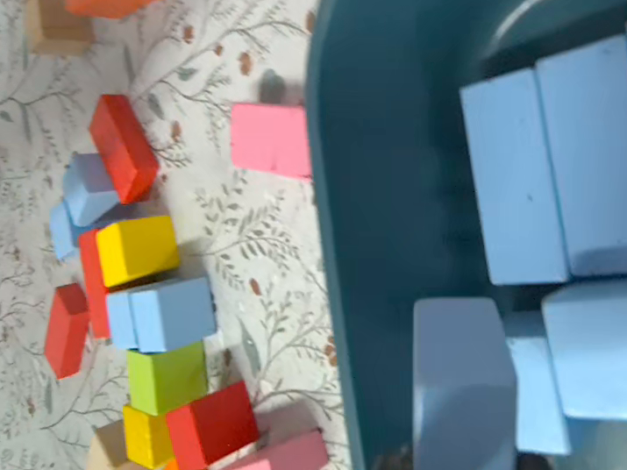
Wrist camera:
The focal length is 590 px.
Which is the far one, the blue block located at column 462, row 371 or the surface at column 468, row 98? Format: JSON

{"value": "surface at column 468, row 98"}

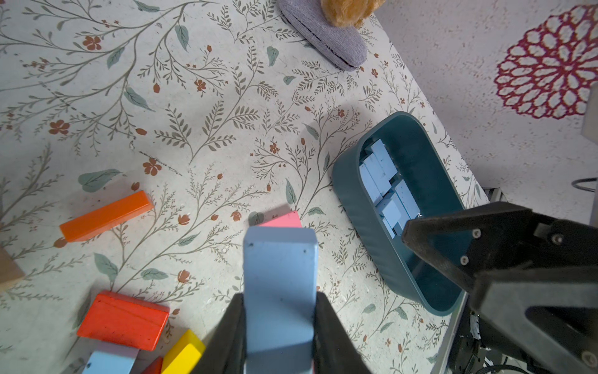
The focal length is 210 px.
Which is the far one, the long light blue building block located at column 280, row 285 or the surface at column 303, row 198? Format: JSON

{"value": "surface at column 303, row 198"}

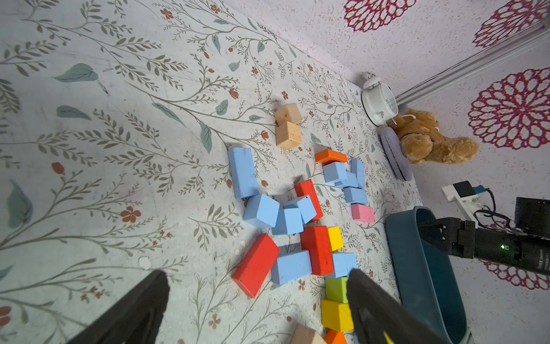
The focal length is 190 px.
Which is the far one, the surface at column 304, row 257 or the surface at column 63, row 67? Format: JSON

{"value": "surface at column 304, row 257"}

